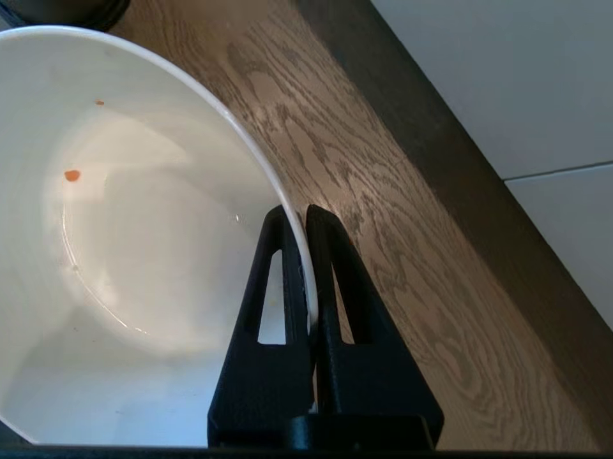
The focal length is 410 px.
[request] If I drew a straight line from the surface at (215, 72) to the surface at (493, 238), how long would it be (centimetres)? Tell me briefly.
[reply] Taking depth into account, the surface at (215, 72) and the surface at (493, 238) are 51.0cm apart.
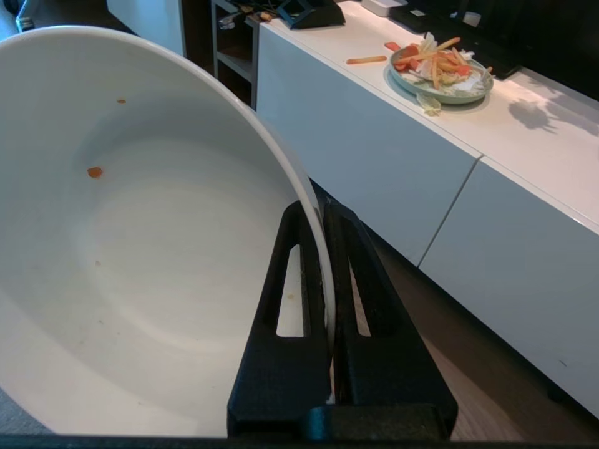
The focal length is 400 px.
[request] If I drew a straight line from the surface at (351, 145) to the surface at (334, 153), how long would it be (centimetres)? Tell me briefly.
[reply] Taking depth into account, the surface at (351, 145) and the surface at (334, 153) are 6.4cm apart.
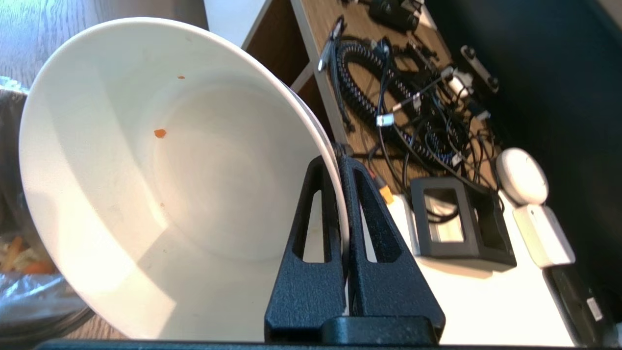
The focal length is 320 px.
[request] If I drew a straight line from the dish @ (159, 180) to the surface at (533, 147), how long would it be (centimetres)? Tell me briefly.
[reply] Taking depth into account, the dish @ (159, 180) and the surface at (533, 147) are 65.0cm apart.
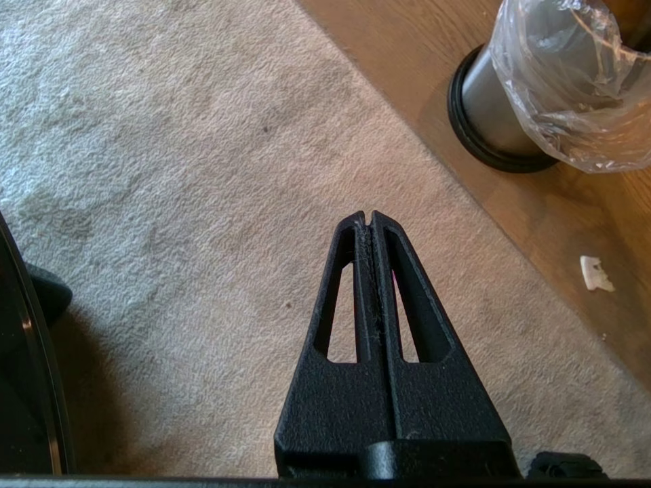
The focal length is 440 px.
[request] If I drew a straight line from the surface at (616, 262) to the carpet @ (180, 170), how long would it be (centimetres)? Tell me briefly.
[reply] Taking depth into account, the surface at (616, 262) and the carpet @ (180, 170) are 71.7cm apart.
